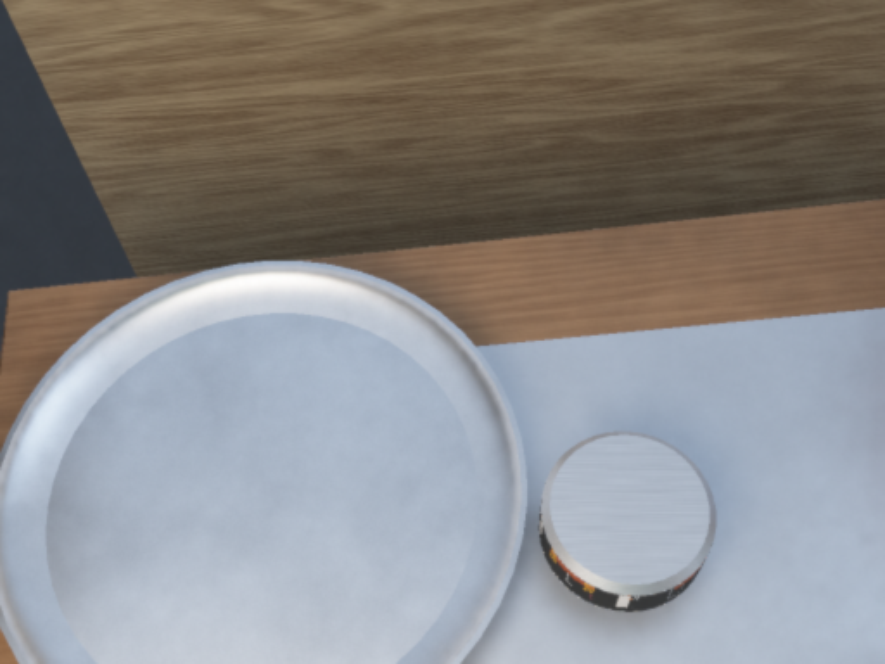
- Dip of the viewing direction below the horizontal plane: 59 degrees
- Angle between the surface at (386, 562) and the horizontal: 0 degrees
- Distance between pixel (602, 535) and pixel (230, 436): 206 mm
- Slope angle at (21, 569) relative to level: 29 degrees
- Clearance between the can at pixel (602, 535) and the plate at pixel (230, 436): 7 mm
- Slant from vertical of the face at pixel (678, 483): 90 degrees
